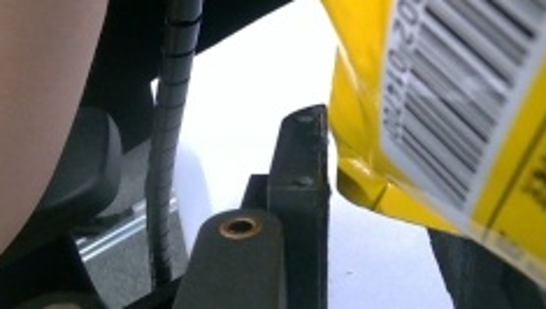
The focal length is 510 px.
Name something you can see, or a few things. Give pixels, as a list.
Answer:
- ribbed cable (182,19)

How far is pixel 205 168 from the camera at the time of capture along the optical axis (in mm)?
325

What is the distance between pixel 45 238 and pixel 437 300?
7.50 inches

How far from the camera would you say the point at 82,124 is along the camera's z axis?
301 millimetres

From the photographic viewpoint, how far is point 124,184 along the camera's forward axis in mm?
1375

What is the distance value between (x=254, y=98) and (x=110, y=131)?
0.10 metres

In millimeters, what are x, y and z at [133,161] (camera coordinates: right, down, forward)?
(-366, 16, 1411)

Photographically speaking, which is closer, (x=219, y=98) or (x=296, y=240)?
(x=296, y=240)

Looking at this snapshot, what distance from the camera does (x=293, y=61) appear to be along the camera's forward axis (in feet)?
1.16

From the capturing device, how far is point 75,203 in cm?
26.2

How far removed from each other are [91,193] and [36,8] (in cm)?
14.2

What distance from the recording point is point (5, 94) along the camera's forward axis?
0.499 feet

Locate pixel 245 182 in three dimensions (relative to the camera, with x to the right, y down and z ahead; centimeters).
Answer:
(-1.5, 1.6, 30.3)

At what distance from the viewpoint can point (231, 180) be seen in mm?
309

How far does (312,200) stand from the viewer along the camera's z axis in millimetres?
81
